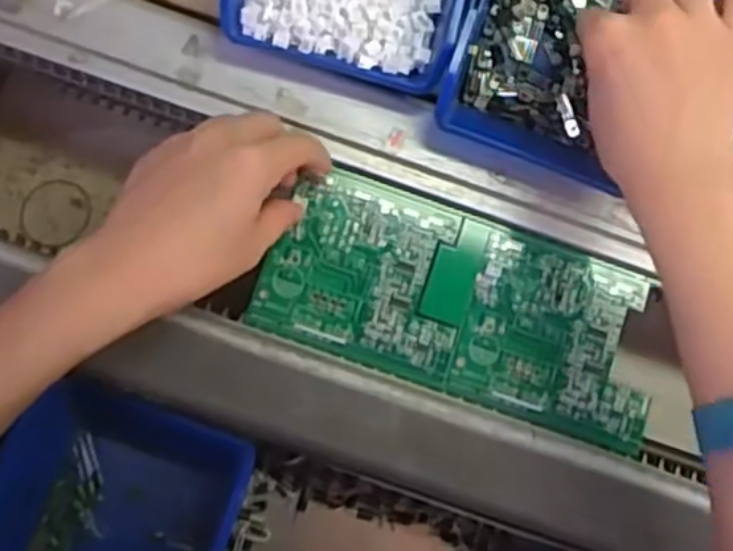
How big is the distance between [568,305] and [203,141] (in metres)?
0.216

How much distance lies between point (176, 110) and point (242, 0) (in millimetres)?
74

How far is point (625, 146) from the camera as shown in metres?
0.385

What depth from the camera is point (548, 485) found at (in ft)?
1.489

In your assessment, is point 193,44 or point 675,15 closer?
point 675,15

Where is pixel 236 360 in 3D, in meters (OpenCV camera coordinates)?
(-0.066, 0.042, 0.447)

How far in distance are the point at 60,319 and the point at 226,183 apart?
0.300 feet

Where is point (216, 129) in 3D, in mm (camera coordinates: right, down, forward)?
(-71, -70, 407)

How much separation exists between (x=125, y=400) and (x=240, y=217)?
0.438 feet

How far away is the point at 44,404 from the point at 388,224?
19.8cm

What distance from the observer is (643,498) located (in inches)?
17.50

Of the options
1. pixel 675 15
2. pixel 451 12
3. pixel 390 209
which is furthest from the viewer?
pixel 390 209

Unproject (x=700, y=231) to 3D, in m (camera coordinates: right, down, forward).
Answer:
(0.140, -0.019, 0.365)

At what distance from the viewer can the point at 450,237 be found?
474 mm

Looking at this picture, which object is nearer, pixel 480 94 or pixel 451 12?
pixel 451 12

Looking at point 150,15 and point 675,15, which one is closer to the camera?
point 675,15

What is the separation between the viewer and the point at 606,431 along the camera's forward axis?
0.472m

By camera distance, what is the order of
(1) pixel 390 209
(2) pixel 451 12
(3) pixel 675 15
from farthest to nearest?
(1) pixel 390 209, (2) pixel 451 12, (3) pixel 675 15

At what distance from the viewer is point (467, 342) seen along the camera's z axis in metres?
0.469

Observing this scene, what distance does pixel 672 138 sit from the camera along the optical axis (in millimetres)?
373

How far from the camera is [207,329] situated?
1.469 feet

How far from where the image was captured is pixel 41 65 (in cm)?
46.6

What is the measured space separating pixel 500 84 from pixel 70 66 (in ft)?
0.773
